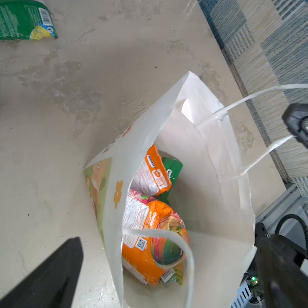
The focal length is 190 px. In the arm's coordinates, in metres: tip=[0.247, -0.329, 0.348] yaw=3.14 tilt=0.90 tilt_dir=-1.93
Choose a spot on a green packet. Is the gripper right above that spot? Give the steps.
Green packet: pixel (173, 169)
Spot straight below the gripper: (98, 225)
Error right in the picture ≈ 0.097 m
Error up in the picture ≈ 0.084 m
Picture right, in the arm's axes = (cos(yaw), sin(yaw)) = (cos(3.14), sin(3.14)) = (-1.000, 0.002)
Picture up, in the arm's axes = (-sin(yaw), cos(yaw)) = (-0.002, -1.000)
Move = error right × picture right + error up × picture up = 0.097 × (-1.000, 0.002) + 0.084 × (-0.002, -1.000) = (-0.097, -0.084) m
New position = tip + move = (0.247, -0.329) + (-0.097, -0.084) = (0.150, -0.413) m
Distance to move = √((-0.097)² + (-0.084)²) = 0.128 m
Lined up (within 0.02 m)? 0.128 ≥ 0.02, so no
